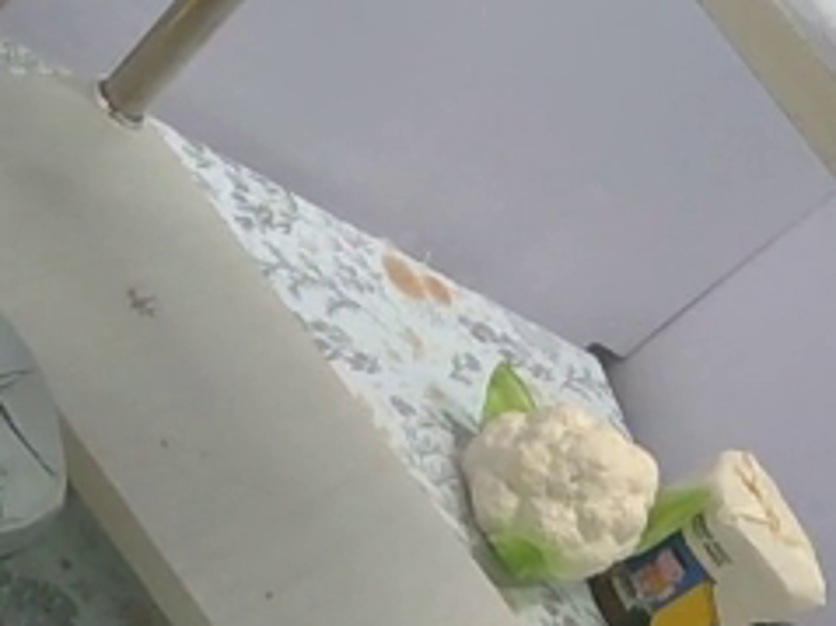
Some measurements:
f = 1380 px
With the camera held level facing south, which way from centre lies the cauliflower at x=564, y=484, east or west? West.
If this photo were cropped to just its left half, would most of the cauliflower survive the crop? No.
